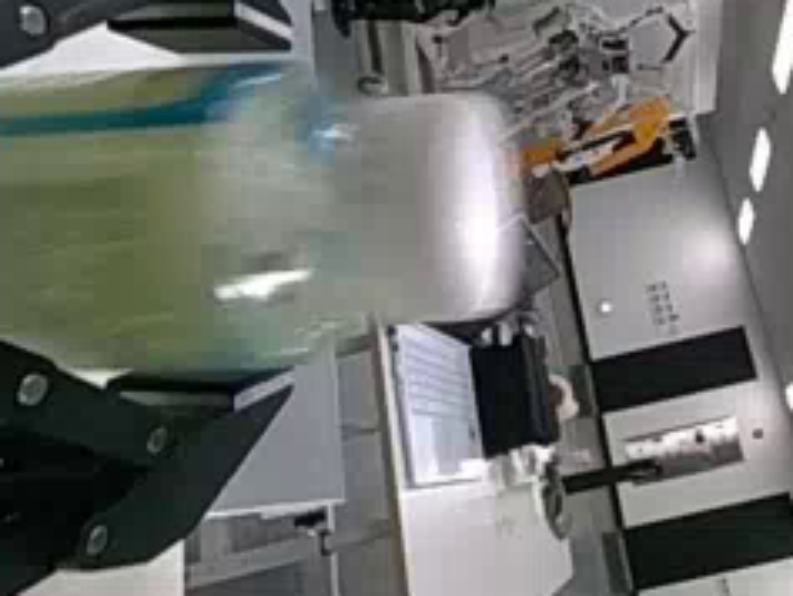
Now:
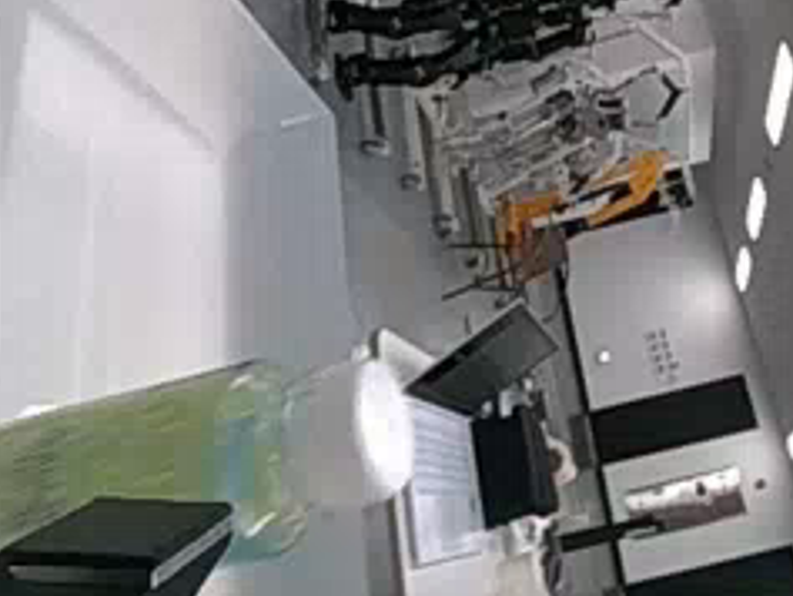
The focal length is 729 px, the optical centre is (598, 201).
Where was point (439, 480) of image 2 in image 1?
[437, 403]
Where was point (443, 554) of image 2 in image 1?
[440, 477]
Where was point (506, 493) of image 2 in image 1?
[506, 423]
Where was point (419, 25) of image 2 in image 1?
out of view
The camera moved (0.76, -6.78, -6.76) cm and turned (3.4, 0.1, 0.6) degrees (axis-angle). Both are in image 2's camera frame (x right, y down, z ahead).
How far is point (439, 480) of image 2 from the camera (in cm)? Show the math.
Same point in image 1: (437, 403)
Lens distortion: small
With the camera's turn undone = (437, 403) rotated by (-3.4, -0.1, -0.6) degrees = (435, 452)
Parallax in y = 452 - 480 = -28 px
Pixels from centre = 452 - 201 = 251 px
Depth = (focal length * move down - pixels from centre * move ahead) / parallax = (729 * (-6.78) - 251 * (-6.76)) / (-28) = (-4942.62 - (-1696.76)) / (-28) = -3245.86 / (-28) = 115.9 cm
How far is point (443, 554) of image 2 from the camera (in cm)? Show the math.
Same point in image 1: (440, 477)
Lens distortion: small
With the camera's turn undone = (440, 477) rotated by (-3.4, -0.1, -0.6) degrees = (438, 529)
Parallax in y = 529 - 554 = -25 px
Pixels from centre = 529 - 201 = 328 px
Depth = (focal length * move down - pixels from centre * move ahead) / parallax = (729 * (-6.78) - 328 * (-6.76)) / (-25) = (-4942.62 - (-2217.28)) / (-25) = -2725.34 / (-25) = 109.0 cm
